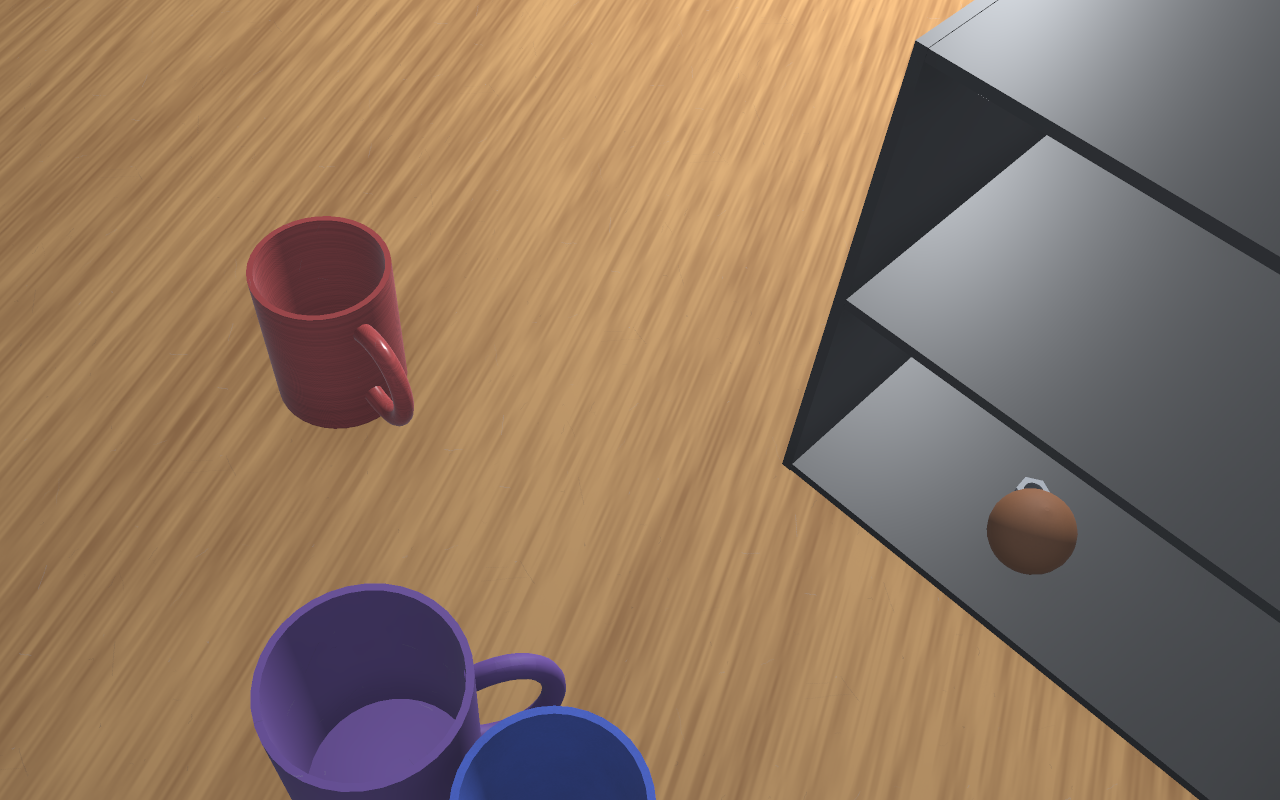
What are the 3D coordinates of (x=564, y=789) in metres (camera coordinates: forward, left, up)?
(0.461, 0.030, -0.157)

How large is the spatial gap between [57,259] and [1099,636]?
60.5cm

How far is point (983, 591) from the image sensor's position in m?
0.574

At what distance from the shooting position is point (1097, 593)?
0.578m

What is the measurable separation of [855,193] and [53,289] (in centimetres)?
48.9

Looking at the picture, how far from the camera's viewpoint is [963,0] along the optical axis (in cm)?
88.8

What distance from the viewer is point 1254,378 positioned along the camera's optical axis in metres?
0.496

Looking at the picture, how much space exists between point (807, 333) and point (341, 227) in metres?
0.270

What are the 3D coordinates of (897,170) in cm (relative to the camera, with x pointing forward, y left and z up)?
(45.3, -10.1, 9.0)

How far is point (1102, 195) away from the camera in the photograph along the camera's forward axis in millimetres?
559

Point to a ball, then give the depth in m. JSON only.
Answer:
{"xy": [1032, 531], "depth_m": 0.552}

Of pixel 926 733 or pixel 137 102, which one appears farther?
pixel 137 102

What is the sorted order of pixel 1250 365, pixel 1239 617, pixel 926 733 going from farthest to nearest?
1. pixel 1239 617
2. pixel 926 733
3. pixel 1250 365

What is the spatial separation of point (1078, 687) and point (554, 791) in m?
0.258

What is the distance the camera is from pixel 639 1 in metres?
0.856

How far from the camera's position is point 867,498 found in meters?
0.602

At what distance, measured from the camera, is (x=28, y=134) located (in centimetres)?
72.5

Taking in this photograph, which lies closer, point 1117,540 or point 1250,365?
point 1250,365
